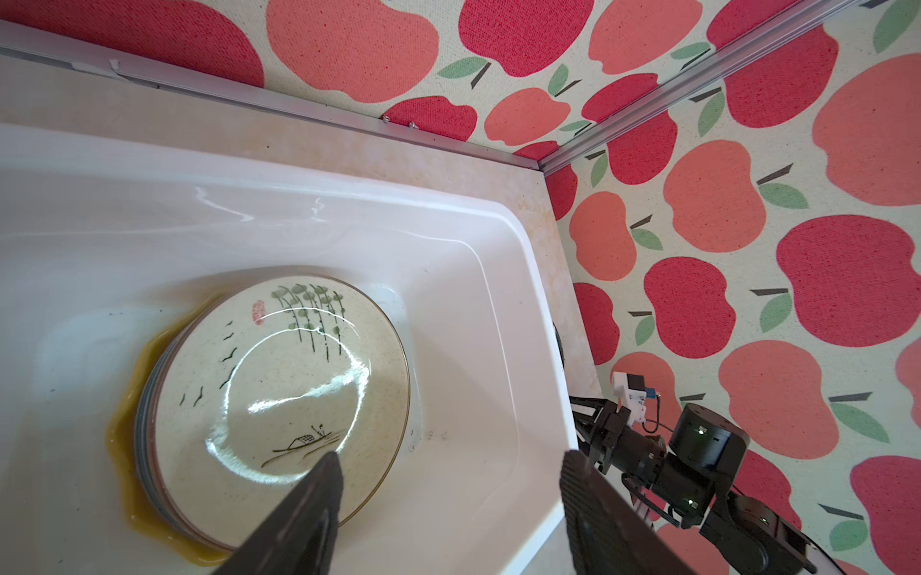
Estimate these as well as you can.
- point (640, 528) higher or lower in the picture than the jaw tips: lower
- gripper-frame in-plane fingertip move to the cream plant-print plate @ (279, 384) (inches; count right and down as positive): [-5.2, 3.4]
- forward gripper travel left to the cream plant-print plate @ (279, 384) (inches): 4.8
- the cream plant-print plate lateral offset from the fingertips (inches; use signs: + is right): -5.2
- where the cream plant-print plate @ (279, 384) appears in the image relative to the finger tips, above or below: above
